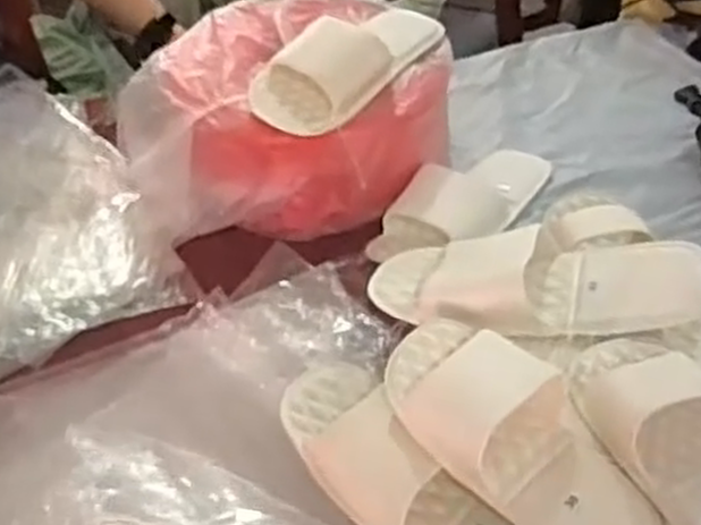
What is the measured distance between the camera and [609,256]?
0.713 metres

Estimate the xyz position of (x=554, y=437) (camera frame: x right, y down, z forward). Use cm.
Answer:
(14.2, 12.1, 61.0)

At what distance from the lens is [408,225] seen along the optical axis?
2.836 feet

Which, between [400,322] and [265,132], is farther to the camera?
[265,132]

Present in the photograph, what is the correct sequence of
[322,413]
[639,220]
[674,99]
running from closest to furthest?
[322,413], [639,220], [674,99]

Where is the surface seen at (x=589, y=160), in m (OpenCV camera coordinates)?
(0.247, -0.106, 0.925)

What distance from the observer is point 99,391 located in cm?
72.0

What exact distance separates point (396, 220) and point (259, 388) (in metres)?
0.249

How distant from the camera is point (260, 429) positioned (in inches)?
26.51

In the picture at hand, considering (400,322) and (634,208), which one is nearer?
(400,322)

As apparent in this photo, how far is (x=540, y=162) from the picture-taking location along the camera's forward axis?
0.932 meters

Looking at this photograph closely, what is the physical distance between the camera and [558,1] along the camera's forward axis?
1.506 m

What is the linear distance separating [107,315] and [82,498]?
237 millimetres

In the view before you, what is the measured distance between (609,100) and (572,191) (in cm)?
16.8

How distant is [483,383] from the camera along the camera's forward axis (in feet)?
1.996

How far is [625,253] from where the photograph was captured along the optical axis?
70.5cm

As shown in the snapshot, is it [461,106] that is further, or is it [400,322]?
[461,106]

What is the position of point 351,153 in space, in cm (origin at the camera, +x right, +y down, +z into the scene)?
(0.3, -9.7, 84.0)

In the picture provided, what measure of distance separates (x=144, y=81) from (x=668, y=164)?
52.3cm

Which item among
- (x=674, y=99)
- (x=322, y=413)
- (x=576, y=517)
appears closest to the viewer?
(x=576, y=517)

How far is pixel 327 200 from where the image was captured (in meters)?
0.864

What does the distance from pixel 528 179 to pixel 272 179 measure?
0.257 metres

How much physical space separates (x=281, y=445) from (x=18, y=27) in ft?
2.961
